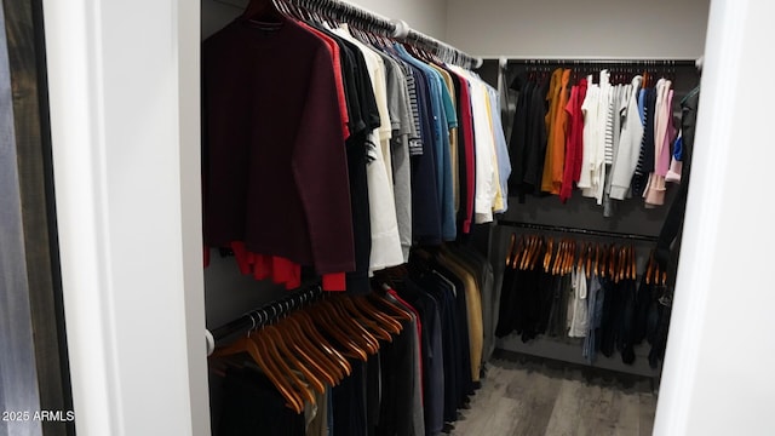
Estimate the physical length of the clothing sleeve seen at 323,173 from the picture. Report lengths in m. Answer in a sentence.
At full length, the clothing sleeve seen at 323,173 measures close to 0.56 m.
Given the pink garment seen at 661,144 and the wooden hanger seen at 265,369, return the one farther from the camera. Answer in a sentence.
Looking at the pink garment seen at 661,144 and the wooden hanger seen at 265,369, the one further back is the pink garment.
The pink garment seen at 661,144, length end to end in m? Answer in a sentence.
The estimated length of the pink garment seen at 661,144 is 0.61 m.
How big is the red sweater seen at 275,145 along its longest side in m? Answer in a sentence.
The true length of the red sweater seen at 275,145, not its pixel size, is 0.64 m.
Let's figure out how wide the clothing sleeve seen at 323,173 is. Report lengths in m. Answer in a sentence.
For the clothing sleeve seen at 323,173, the width is 0.13 m.
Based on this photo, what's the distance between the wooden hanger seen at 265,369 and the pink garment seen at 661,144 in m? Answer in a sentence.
In the real scene, the wooden hanger seen at 265,369 and the pink garment seen at 661,144 are separated by 2.19 m, point to point.
